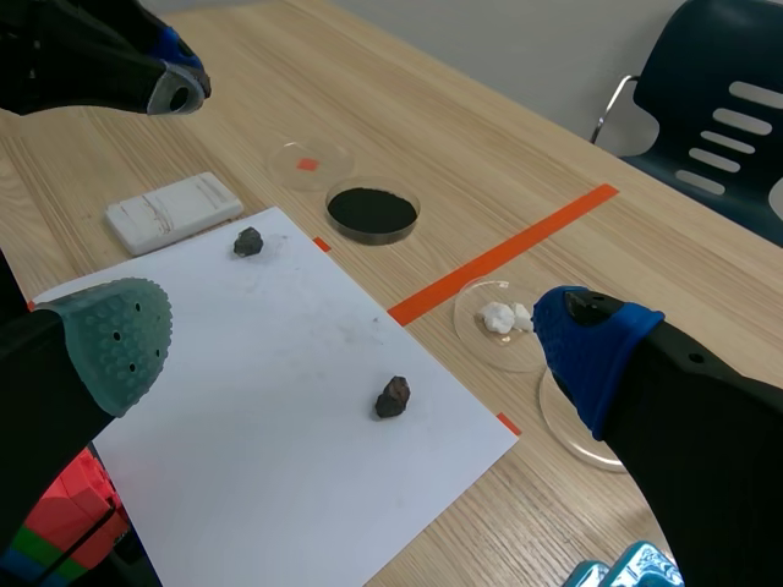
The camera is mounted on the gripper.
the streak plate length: 10.4 centimetres
